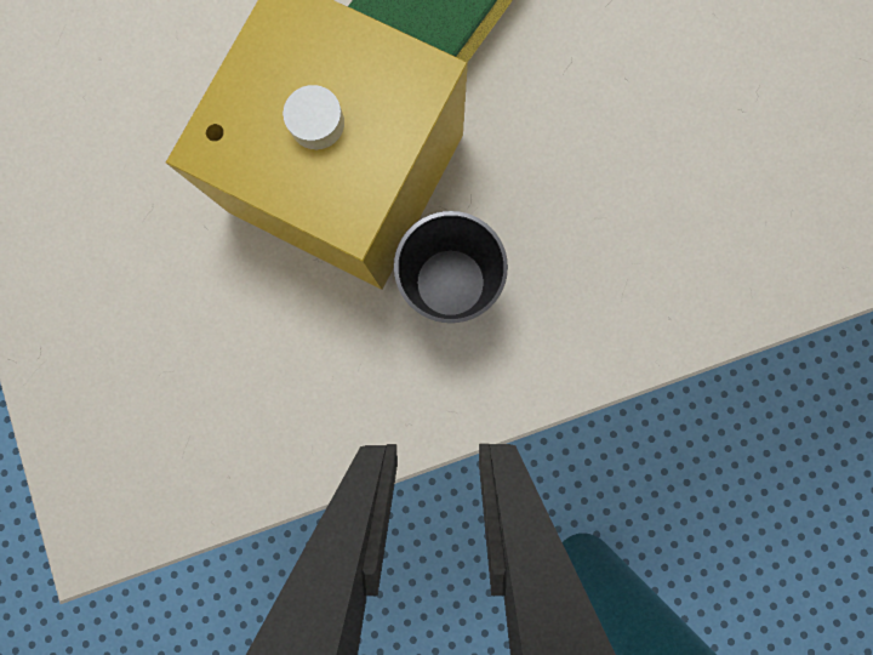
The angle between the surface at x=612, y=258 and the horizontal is 0°.
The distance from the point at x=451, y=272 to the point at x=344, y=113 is 9.5cm.
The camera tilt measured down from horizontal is 84°.
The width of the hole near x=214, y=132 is 0.8cm.
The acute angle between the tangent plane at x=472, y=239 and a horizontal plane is 80°.
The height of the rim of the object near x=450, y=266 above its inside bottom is 4.0cm.
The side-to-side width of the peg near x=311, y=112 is 2.4cm.
